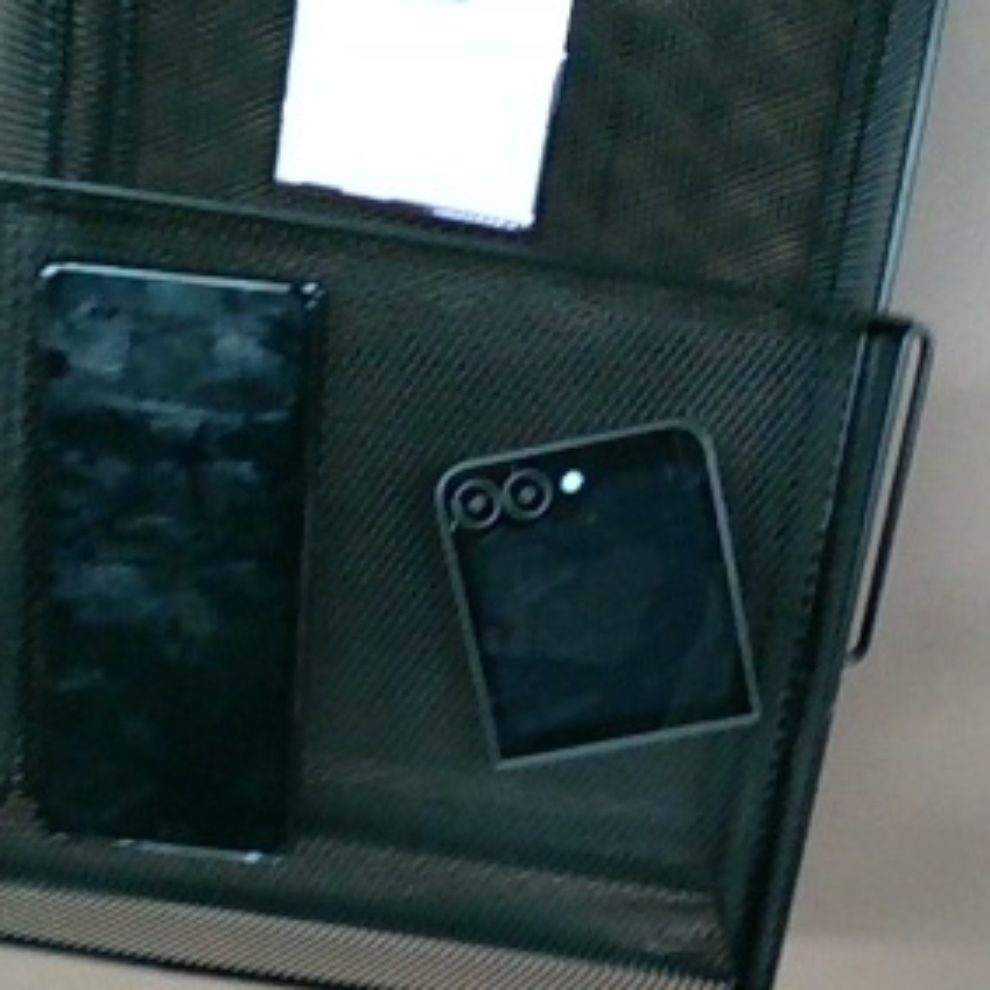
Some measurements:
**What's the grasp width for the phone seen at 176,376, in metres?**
About 0.074 m across.

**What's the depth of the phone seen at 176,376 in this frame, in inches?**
The depth is 13.8 in.

